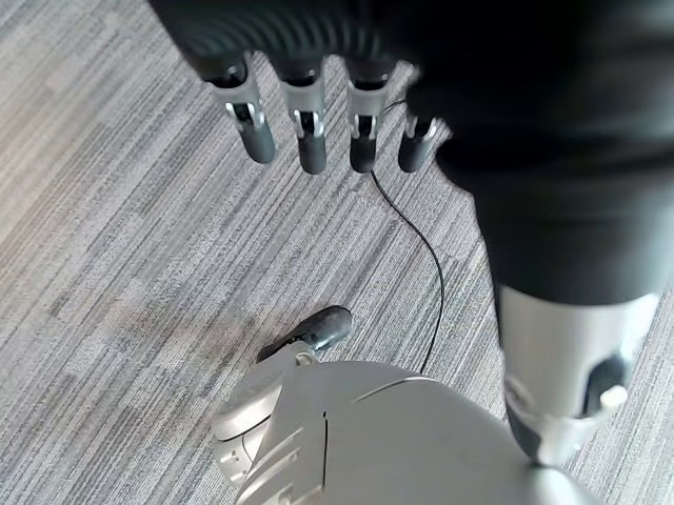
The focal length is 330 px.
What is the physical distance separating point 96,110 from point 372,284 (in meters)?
0.520

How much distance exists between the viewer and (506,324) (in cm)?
7.7

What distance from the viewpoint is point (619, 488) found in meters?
0.639

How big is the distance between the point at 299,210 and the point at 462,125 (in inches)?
20.04

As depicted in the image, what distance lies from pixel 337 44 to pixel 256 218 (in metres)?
0.488

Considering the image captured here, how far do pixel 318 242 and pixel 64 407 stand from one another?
456 mm

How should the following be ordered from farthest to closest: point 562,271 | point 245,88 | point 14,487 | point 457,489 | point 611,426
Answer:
1. point 611,426
2. point 14,487
3. point 245,88
4. point 457,489
5. point 562,271

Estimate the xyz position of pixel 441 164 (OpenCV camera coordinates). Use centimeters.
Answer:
(2.0, -2.2, 6.9)

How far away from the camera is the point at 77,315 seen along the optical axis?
49.8 centimetres

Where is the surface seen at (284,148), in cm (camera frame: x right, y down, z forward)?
(-10.0, -20.7, 55.7)

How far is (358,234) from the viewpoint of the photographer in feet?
1.885

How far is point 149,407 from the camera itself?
0.509 meters

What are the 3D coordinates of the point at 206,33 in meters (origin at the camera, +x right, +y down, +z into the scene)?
(-0.034, -0.059, 0.081)

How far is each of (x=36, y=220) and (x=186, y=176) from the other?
229 millimetres

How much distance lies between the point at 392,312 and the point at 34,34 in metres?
0.736

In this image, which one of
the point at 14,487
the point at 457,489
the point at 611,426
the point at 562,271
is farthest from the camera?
the point at 611,426

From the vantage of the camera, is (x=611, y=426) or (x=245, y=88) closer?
(x=245, y=88)

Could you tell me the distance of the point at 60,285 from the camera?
1.632 feet

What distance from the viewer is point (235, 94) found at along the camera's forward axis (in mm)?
124

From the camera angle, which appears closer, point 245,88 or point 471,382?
point 245,88

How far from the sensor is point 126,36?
53.2 centimetres

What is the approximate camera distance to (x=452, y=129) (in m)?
0.064
